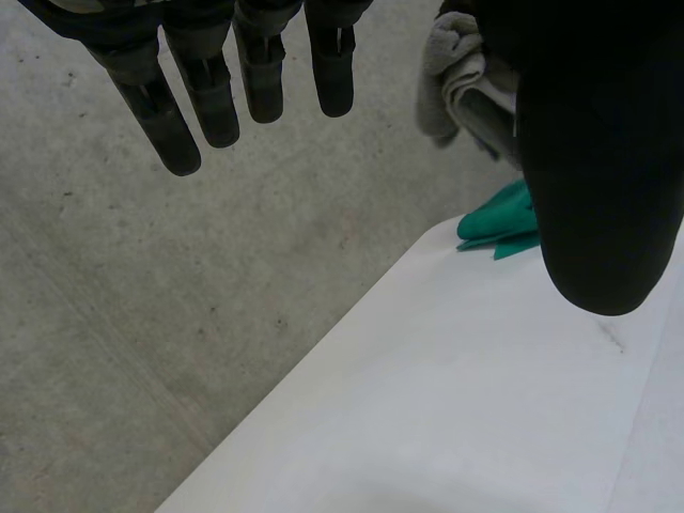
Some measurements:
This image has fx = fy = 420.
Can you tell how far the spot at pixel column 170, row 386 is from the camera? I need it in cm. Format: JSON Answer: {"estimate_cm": 62.0}
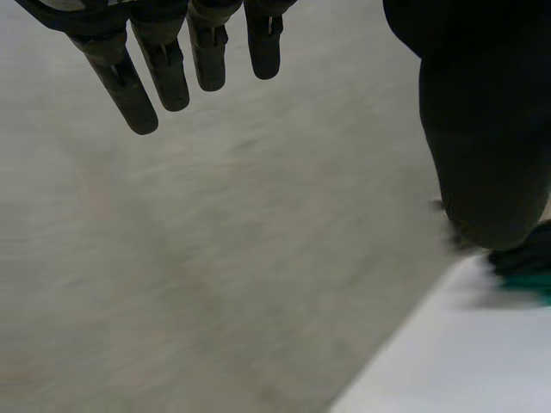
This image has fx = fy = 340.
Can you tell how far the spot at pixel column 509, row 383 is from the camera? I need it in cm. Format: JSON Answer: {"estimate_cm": 43.3}
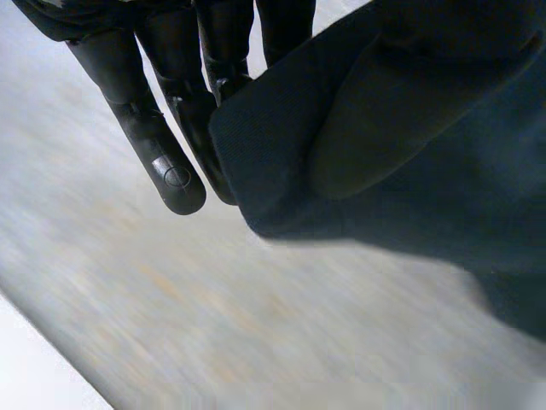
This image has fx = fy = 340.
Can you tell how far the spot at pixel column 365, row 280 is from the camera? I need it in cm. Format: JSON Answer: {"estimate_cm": 56.2}
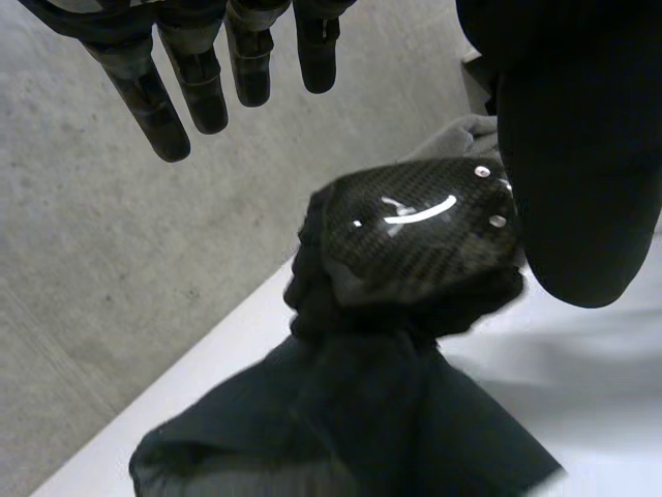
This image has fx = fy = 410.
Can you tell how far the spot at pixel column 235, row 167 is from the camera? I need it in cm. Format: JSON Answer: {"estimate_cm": 82.0}
